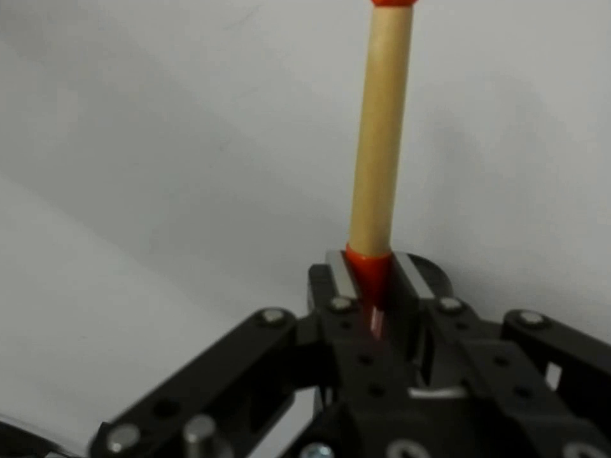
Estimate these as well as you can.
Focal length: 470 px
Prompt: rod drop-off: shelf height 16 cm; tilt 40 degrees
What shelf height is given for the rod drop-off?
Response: 16 cm

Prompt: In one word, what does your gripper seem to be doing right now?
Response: Grasping

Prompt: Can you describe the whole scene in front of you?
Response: A black mechanical gripper with metal screws reaches in from the bottom and holds a light wooden rod with red sections. The rod points up toward the top of the view. Behind it is a plain, pale grey surface with soft shadows, and something dark shows in the bottom left corner.

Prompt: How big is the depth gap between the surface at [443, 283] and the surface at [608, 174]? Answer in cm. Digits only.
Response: 5

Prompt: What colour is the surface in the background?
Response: The surface is a pale grey.

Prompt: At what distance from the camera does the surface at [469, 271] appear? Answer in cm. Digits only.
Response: 29

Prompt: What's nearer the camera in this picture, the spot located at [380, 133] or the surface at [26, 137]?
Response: spot located at [380, 133]

